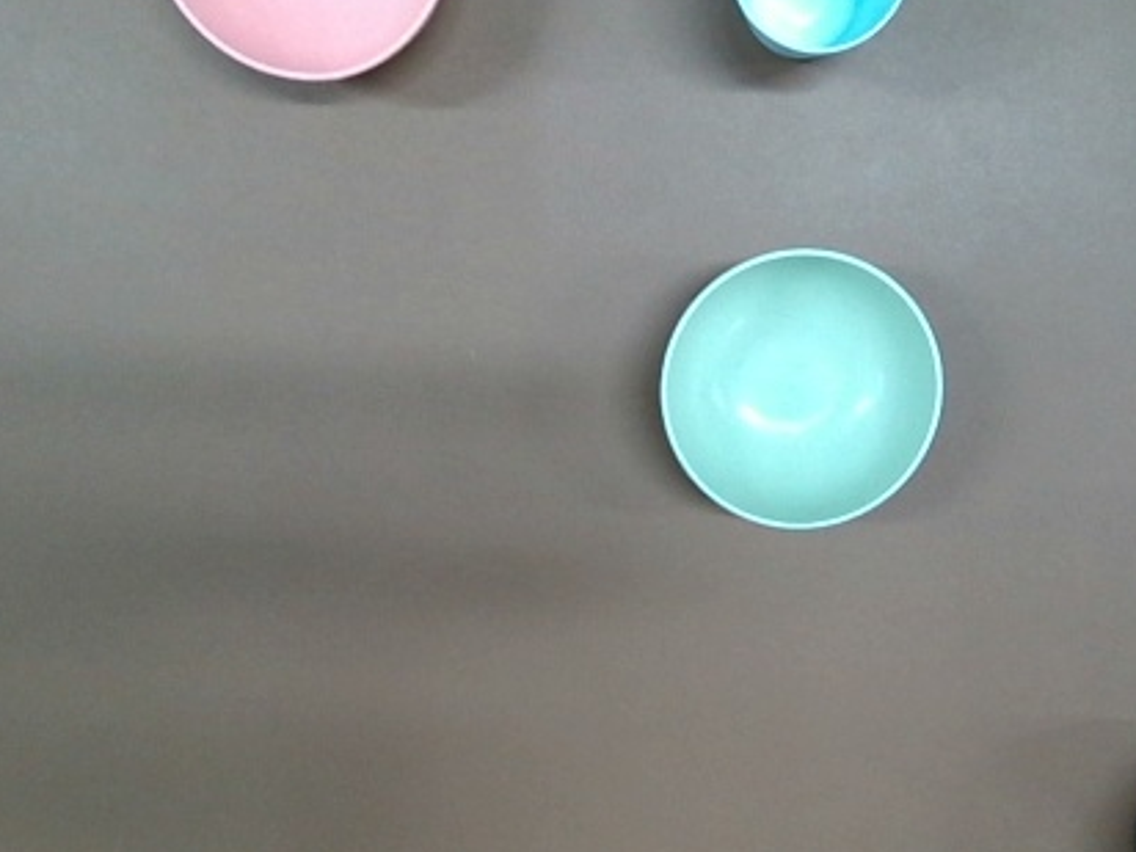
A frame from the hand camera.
Measure the width of the green bowl from the image. Use inches.

About 5 in

Checking: how far is the green bowl from my camera right now? Use inches.

About 22 in

